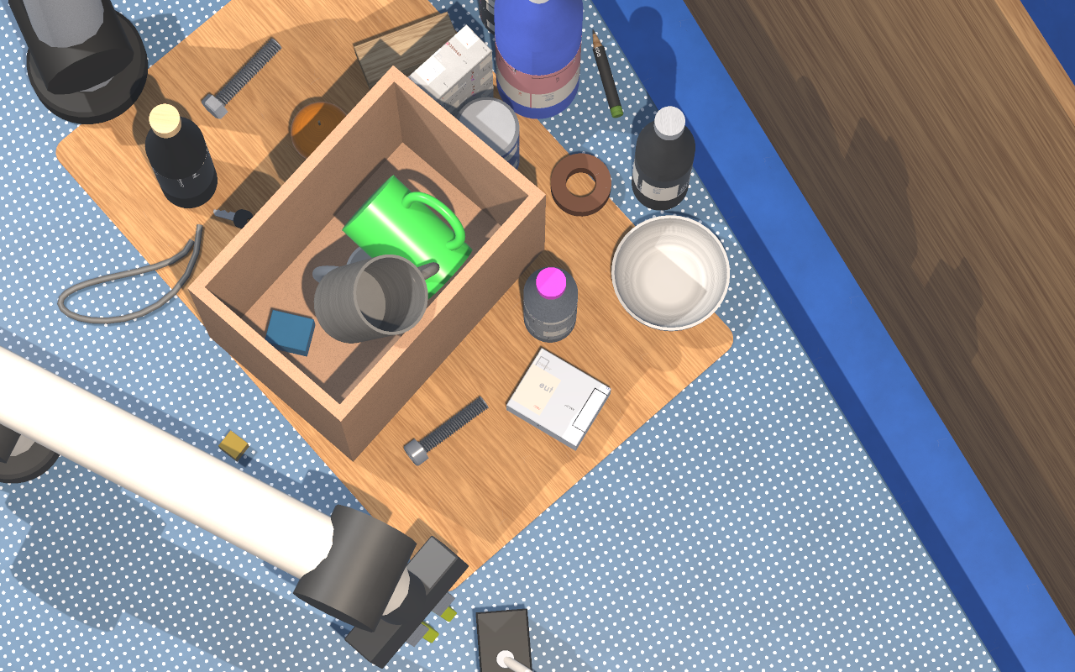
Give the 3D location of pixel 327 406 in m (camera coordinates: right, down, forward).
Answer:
(-0.202, 0.068, 3.030)

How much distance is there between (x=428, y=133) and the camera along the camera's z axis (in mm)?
3182

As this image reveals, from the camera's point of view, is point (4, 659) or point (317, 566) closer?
point (317, 566)

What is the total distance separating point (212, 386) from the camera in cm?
326.0

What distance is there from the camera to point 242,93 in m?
3.33

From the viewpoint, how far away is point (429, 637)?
310.3 cm

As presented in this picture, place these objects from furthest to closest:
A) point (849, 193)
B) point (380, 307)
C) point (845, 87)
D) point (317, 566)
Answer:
point (849, 193)
point (845, 87)
point (380, 307)
point (317, 566)

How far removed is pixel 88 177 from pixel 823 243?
108.4 cm

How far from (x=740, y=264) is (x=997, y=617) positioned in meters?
0.82

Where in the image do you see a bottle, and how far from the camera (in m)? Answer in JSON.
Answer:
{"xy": [550, 304], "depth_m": 3.144}

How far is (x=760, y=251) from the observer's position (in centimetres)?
399.4

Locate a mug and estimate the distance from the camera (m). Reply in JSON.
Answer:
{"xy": [410, 230], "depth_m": 3.114}

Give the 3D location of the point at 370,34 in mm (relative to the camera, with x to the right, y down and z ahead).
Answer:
(-177, -319, 3341)

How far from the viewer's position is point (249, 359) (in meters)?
3.17

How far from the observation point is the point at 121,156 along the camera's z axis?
10.863 ft

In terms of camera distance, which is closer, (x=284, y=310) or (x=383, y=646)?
(x=383, y=646)

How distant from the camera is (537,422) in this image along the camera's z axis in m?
3.22

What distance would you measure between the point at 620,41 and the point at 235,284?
1045mm

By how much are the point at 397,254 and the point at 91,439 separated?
16.66 inches
